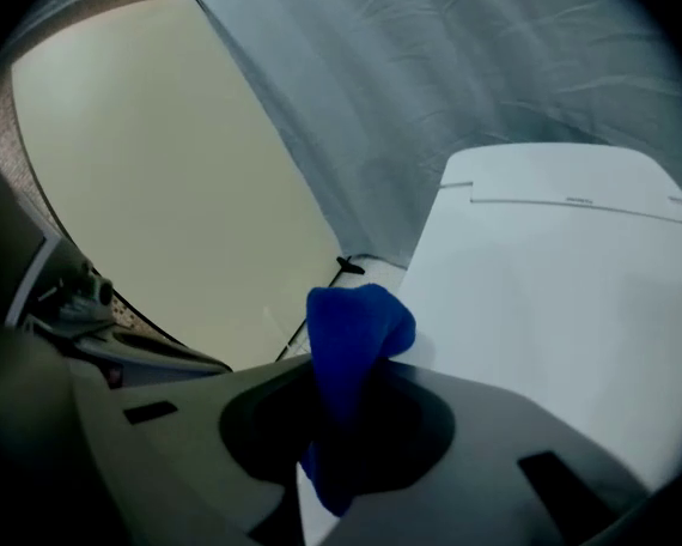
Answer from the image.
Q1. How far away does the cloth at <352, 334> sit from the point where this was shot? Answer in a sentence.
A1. The distance between the camera and the cloth at <352, 334> comes out to 84 mm.

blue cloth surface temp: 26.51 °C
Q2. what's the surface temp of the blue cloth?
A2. 26.51 °C

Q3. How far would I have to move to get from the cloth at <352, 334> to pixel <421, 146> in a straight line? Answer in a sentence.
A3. The distance from the cloth at <352, 334> to pixel <421, 146> is 520 mm.

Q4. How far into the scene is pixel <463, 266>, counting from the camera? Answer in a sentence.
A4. The z-distance from the camera to pixel <463, 266> is 148 mm.

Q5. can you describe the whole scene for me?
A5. A gripper is holding a bunched-up blue cloth in front of a white toilet with its lid closed. A grey curtain hangs behind it, and a large plain cream panel is on the left. Some cluttered dark and grey items sit at the left edge.

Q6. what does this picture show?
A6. A gripper holding a blue cloth near a closed white toilet, with a grey curtain behind.

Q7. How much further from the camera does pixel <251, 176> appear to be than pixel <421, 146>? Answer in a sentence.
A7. Compared with pixel <421, 146>, pixel <251, 176> is farther from the lens by 220 mm.

